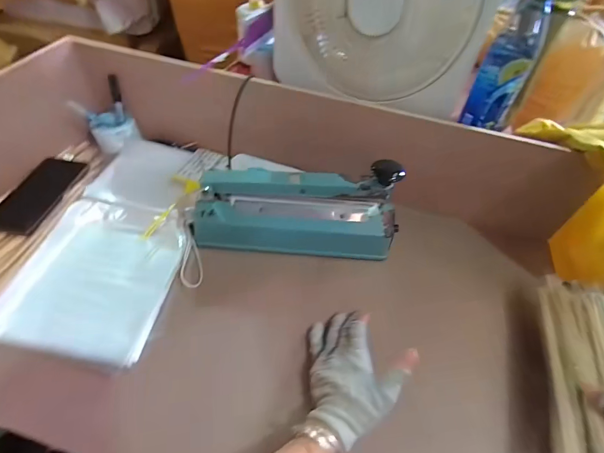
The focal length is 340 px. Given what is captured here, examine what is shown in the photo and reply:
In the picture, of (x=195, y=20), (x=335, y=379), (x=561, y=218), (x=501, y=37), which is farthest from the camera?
(x=195, y=20)

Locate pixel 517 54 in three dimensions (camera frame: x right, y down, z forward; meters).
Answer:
(0.290, -0.230, 0.444)

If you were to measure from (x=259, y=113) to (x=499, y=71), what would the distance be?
0.420m

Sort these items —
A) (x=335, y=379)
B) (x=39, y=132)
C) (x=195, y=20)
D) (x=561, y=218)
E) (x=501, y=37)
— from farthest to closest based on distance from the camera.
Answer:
(x=195, y=20) > (x=39, y=132) > (x=561, y=218) > (x=501, y=37) > (x=335, y=379)

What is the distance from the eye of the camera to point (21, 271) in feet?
1.567

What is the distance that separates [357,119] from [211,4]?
57.7 cm

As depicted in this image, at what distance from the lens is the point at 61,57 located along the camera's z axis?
573 mm

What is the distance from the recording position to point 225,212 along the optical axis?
49.9cm

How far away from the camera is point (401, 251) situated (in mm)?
588

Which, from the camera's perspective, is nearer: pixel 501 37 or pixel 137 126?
pixel 501 37

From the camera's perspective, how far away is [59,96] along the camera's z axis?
1.974 feet

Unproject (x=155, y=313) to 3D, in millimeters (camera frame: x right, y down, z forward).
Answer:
(-196, 118, 463)

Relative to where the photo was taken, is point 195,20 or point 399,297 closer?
point 399,297

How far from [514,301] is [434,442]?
240 millimetres

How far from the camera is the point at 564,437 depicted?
0.353 metres

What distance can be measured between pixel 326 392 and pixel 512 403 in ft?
0.853

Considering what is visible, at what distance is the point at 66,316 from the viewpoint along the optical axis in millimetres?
451

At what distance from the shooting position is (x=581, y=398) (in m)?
0.372

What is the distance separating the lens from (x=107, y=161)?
634mm

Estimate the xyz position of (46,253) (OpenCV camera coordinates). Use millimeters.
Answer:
(-365, 39, 496)

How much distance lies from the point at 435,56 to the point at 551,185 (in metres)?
0.267

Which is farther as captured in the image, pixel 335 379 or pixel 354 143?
pixel 354 143

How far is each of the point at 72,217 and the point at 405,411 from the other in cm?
60.6
